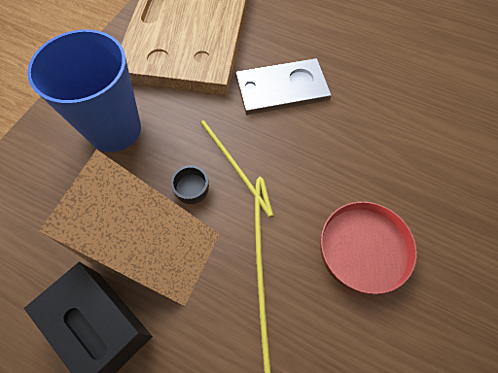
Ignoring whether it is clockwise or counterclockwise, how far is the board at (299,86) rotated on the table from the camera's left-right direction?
12°.
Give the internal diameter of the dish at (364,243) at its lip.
8.9 centimeters.
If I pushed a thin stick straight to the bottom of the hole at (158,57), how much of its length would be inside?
0.4 centimeters.
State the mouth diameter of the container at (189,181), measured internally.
3.4 centimeters.
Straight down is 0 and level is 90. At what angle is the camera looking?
25°.
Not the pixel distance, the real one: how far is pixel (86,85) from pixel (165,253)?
21.0 centimeters.
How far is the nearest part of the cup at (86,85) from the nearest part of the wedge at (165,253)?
4.8 centimeters.
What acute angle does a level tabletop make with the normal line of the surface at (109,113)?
7°.
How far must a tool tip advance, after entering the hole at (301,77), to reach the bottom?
0.5 centimeters.
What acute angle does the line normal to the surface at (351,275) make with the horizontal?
90°.
